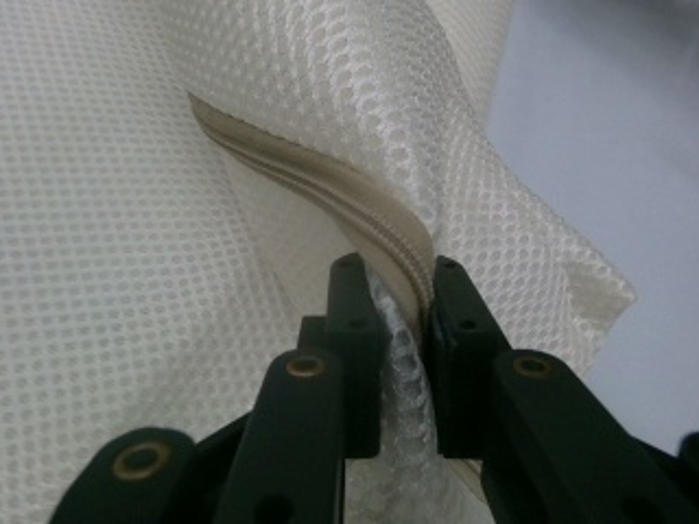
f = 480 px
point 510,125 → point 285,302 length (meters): 0.133
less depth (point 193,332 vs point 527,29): point 193,332
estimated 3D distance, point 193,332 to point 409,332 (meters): 0.068
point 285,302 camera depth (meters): 0.143
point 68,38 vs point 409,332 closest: point 409,332
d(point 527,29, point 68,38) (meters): 0.206
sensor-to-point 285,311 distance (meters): 0.141
